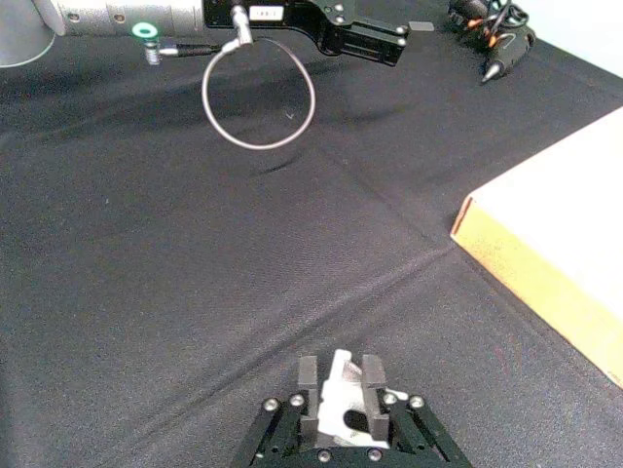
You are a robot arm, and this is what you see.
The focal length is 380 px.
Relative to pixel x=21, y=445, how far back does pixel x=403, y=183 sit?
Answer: Approx. 4.7 inches.
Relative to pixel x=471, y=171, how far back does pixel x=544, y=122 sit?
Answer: Approx. 1.9 inches.
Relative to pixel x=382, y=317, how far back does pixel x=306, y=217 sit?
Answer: Approx. 1.8 inches.
